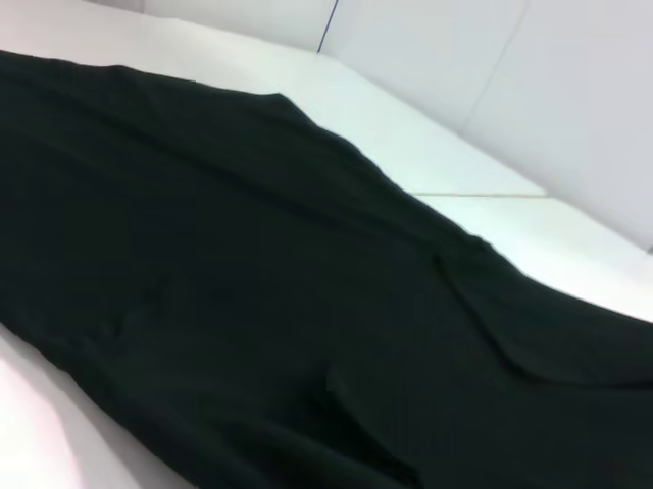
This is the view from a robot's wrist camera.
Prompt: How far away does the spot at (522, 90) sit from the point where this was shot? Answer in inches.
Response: About 42.1 inches.

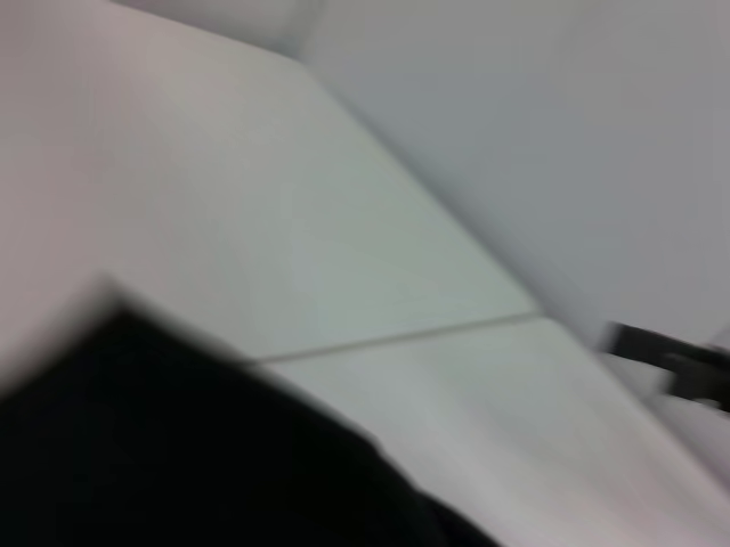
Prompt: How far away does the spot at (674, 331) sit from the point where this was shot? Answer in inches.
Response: About 33.0 inches.

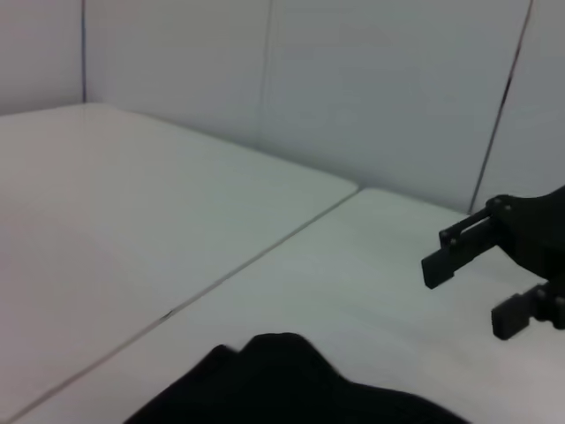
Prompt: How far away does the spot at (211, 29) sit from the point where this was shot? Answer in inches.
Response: About 37.1 inches.

